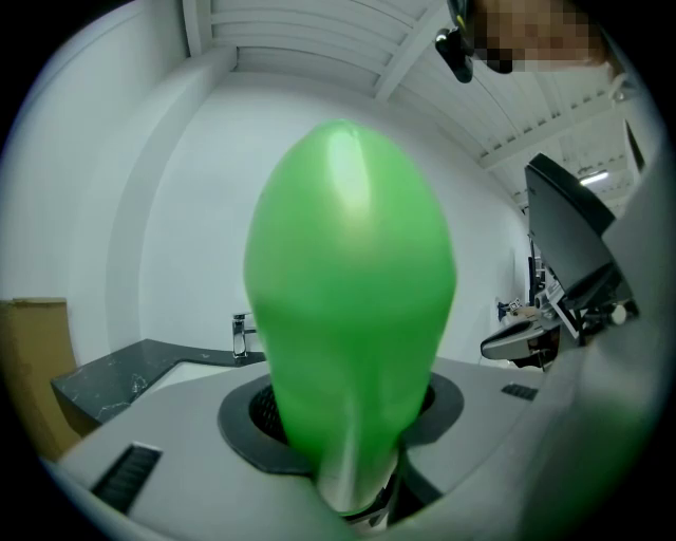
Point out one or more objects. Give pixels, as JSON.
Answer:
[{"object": "bottle", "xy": [349, 308]}]

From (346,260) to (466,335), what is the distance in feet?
4.955

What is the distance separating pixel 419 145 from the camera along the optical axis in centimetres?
102.2

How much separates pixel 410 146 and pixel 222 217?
1.320 metres

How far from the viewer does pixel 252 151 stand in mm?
616

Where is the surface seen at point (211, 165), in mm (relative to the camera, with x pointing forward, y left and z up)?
(547, 598, 486)

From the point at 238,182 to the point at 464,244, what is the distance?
1539mm

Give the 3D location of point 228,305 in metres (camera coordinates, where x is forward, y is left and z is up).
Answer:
(0.555, 0.444, -0.148)

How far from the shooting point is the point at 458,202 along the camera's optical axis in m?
1.116

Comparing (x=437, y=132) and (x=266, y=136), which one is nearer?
(x=266, y=136)

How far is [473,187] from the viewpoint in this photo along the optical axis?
1284 mm

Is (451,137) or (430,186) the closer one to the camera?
(430,186)

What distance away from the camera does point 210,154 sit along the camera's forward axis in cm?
54.3

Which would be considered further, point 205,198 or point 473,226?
point 473,226

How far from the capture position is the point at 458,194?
1.132 m

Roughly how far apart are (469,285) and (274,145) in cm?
162.2

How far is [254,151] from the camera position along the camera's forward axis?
0.617 meters

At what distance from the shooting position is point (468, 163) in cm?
133.4
